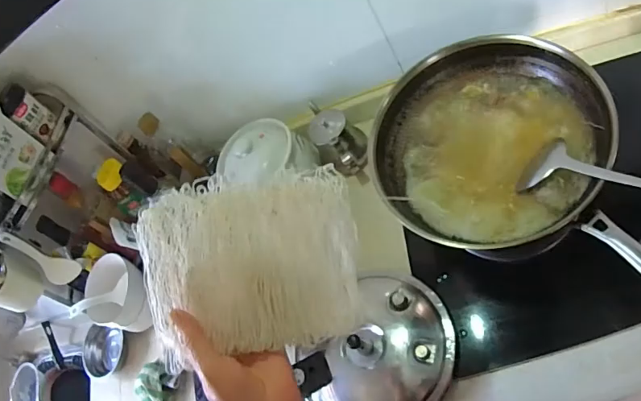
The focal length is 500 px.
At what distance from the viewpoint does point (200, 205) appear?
0.404 m

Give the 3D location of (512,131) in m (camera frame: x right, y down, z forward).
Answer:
(0.258, -0.094, 0.631)

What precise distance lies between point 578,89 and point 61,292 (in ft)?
3.263

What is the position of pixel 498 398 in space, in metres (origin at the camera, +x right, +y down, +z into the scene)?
(0.222, 0.262, 0.581)

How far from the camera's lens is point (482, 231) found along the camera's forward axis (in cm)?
58.9

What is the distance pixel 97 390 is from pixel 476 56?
939 millimetres

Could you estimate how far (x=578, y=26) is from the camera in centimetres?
70.7

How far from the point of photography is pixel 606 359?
1.712 ft

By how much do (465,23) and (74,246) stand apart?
2.683 ft

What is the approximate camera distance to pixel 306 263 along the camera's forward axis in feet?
1.383

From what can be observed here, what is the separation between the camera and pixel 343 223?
441mm

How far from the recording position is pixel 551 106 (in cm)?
62.2

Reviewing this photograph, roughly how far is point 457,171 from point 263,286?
34.8 cm

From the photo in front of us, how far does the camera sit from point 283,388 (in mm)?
370

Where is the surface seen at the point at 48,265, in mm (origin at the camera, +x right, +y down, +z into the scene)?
(-506, 116, 804)

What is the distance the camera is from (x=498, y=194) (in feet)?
1.984
